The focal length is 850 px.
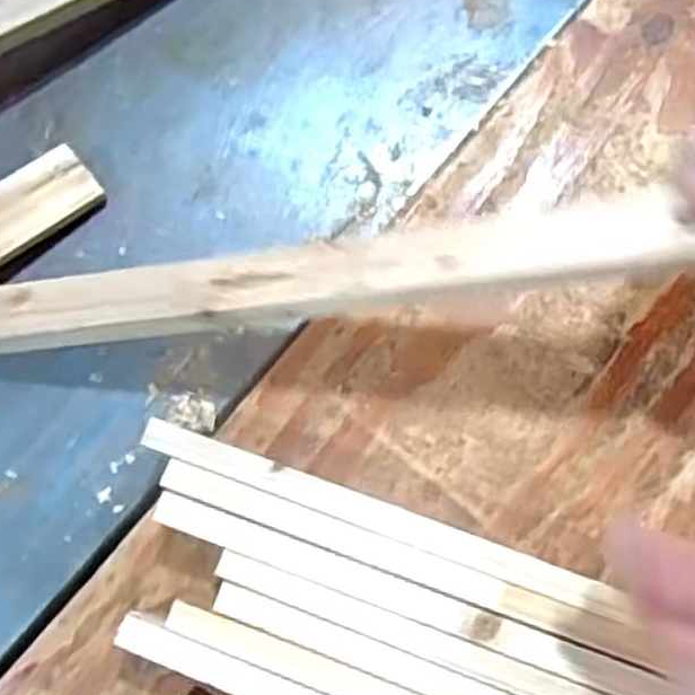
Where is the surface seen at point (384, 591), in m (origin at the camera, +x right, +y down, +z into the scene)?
(0.018, 0.120, 0.422)

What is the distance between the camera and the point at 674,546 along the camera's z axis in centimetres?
32.7

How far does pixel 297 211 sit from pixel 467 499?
0.21 meters

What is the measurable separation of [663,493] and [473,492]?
104mm

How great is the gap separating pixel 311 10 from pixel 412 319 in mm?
231

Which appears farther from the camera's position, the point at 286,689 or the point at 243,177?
the point at 243,177

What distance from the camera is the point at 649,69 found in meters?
0.51

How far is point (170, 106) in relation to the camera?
1.821 feet

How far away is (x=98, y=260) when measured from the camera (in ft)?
1.73

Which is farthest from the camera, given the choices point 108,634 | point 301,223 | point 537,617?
point 301,223

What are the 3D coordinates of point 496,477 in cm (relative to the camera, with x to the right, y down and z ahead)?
(8.3, 7.2, 46.8)

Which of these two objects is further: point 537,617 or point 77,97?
point 77,97

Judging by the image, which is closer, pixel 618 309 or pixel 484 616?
pixel 484 616

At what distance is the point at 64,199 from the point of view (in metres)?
0.52

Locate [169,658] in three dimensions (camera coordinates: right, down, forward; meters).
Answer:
(-0.085, 0.150, 0.423)

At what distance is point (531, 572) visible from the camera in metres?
0.42

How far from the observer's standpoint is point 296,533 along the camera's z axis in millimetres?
431

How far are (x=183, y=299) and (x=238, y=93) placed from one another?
0.18m

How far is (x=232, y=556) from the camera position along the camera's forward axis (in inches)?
16.99

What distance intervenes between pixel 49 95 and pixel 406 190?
0.784 feet

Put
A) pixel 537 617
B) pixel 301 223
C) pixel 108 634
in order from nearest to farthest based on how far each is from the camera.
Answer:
pixel 537 617 → pixel 108 634 → pixel 301 223

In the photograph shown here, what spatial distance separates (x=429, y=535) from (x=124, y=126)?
32.2 centimetres

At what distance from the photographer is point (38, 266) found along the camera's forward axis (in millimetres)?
524
